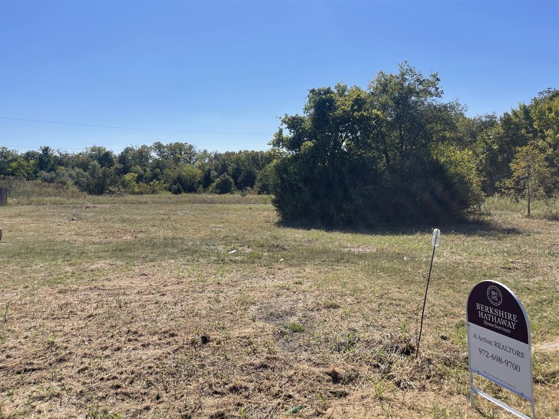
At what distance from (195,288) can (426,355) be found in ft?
13.1

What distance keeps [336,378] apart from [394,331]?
4.14 ft

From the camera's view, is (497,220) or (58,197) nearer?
(497,220)

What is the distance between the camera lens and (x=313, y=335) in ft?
14.3

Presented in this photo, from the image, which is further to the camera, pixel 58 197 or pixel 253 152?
pixel 253 152

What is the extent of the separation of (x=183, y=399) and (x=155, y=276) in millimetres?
4479

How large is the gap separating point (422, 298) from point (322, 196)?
1277cm

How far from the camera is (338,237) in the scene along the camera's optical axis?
1327 centimetres

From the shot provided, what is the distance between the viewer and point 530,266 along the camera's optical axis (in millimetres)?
7824

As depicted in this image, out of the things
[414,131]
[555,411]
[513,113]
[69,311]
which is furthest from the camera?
[513,113]

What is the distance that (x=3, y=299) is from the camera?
579cm

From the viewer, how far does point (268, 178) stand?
20578mm

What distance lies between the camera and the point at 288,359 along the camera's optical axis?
379 cm

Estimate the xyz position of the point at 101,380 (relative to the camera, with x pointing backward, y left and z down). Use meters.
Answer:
(-3.45, 1.72, 1.65)

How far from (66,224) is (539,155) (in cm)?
2296

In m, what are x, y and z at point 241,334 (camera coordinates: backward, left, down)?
(-4.40, 0.47, 1.53)

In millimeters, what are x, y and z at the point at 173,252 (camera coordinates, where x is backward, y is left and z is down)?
(-9945, 2939, 1192)

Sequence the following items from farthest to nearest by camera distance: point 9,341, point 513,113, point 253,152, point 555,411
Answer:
1. point 253,152
2. point 513,113
3. point 9,341
4. point 555,411

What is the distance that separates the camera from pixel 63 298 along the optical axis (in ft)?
19.1

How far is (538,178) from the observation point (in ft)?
55.8

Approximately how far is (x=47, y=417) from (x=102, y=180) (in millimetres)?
47055

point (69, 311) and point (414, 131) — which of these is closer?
point (69, 311)

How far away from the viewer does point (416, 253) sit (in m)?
9.69
